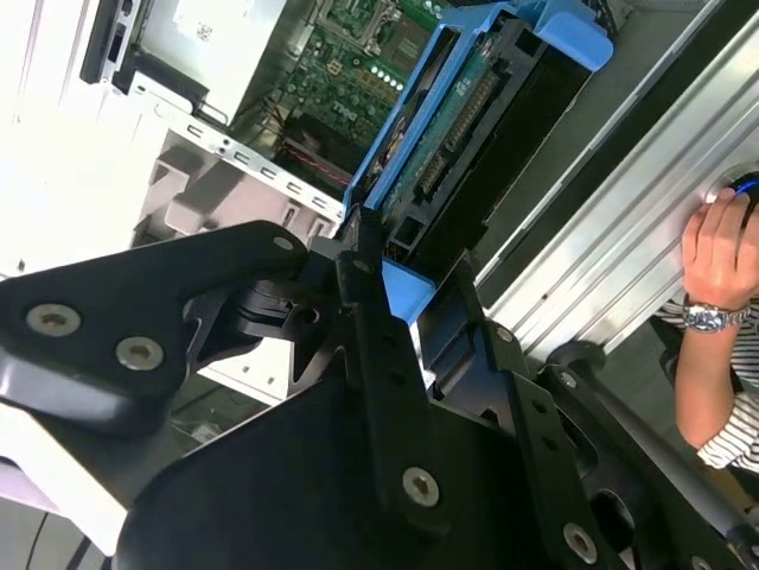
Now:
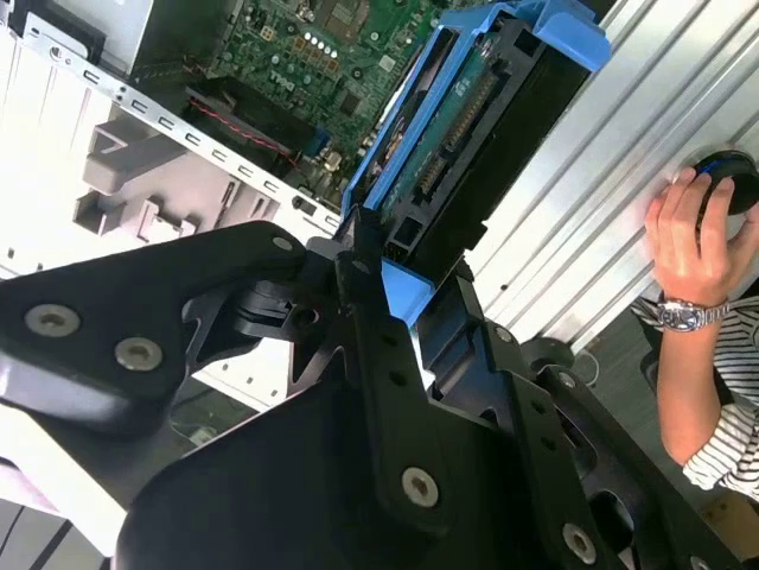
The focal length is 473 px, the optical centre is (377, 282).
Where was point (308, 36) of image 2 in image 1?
[375, 70]
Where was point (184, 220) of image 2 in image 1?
hidden
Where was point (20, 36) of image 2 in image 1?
[125, 93]
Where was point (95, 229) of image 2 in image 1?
hidden
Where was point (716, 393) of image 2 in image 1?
[731, 385]
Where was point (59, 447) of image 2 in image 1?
on the gripper
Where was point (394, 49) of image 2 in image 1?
hidden
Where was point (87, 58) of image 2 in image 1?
[191, 113]
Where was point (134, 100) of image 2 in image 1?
[236, 151]
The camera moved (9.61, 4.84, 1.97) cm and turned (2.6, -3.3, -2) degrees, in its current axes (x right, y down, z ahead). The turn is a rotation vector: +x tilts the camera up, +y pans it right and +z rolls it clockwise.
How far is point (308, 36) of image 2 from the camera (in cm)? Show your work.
Same point in image 1: (375, 70)
Lens distortion: small
Corrected for the turn = (375, 70) rotated by (-2.6, 3.3, 2) degrees = (409, 95)
Parallax in x = 409 - 308 = 101 px
Pixels from centre = 409 - 377 = 32 px
Depth = (focal length * move right - pixels from centre * move ahead) / parallax = (473 * 9.61 - 32 * 1.97) / 101 = (4545.53 - 63.04) / 101 = 4482.49 / 101 = 44.4 cm
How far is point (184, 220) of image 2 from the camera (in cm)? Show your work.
Same point in image 1: hidden, so can't triangulate
Estimated depth: about 55.4 cm
